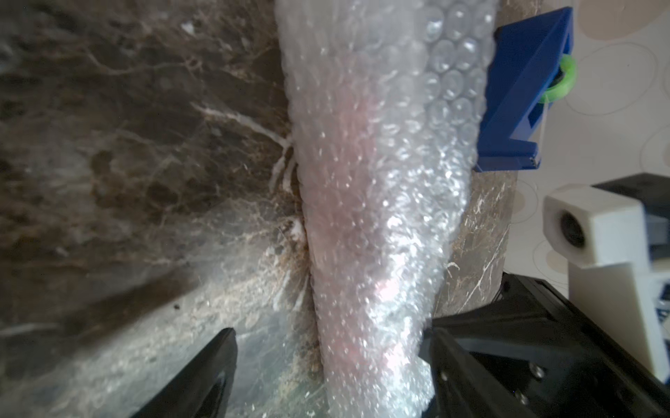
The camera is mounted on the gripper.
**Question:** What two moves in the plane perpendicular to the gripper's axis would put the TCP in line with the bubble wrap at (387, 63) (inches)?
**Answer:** To line the gripper up with the bubble wrap at (387, 63) in its own frame, it should move 0.8 inches to the right and 3.7 inches up.

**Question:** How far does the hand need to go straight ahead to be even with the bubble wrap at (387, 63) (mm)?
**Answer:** The approach-axis offset between the TCP and the bubble wrap at (387, 63) is 35 millimeters.

